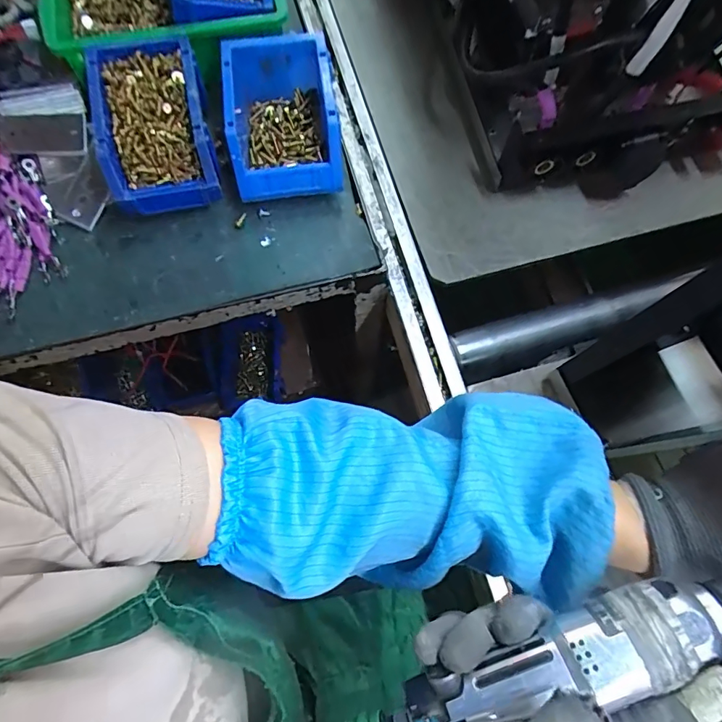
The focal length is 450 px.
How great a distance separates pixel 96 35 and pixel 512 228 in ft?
1.62

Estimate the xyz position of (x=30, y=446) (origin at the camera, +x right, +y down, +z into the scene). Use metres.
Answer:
(-0.132, 0.034, 0.181)

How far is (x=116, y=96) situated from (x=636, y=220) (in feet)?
1.83

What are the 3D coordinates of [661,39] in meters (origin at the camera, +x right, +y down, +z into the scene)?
(0.258, -0.276, 0.388)

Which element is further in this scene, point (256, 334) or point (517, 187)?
point (256, 334)

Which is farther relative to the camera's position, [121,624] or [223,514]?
[223,514]

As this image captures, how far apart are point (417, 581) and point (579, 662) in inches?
3.69

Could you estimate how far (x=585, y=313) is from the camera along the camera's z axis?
49.6 centimetres

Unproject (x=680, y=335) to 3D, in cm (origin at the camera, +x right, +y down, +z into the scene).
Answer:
(31.8, -2.6, 45.1)

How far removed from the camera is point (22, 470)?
0.574 ft

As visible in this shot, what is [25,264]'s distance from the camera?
0.45 m

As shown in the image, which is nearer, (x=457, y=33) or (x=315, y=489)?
(x=315, y=489)

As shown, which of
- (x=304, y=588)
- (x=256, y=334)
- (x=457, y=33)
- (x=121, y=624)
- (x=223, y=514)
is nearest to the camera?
(x=121, y=624)

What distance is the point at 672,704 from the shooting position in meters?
0.20

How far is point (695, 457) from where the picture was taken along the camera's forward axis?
11.03 inches

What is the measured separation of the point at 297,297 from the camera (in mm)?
474

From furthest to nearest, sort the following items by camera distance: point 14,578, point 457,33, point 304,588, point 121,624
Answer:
point 457,33 > point 304,588 > point 121,624 > point 14,578

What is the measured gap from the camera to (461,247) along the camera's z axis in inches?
19.64

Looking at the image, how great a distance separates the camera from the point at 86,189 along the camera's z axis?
47.6 centimetres

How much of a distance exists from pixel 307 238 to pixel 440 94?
0.29 m

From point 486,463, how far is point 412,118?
49.9 cm

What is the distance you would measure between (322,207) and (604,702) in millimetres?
458

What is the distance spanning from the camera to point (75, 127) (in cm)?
47.1
